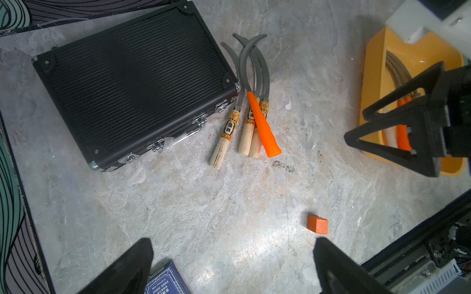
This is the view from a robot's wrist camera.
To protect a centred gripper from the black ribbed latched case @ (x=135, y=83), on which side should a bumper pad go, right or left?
left
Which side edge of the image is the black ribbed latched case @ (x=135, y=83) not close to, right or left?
right
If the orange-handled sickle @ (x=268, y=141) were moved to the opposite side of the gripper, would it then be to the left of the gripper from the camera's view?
yes
